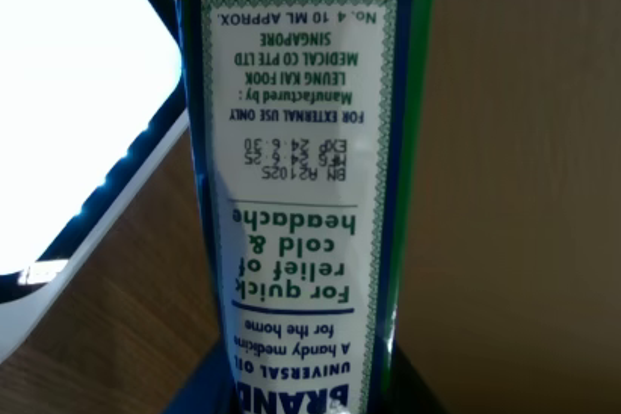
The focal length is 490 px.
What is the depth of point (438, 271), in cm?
36.5
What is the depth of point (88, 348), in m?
0.213
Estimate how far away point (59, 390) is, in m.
0.198
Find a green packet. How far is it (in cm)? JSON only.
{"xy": [305, 23], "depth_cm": 5.8}
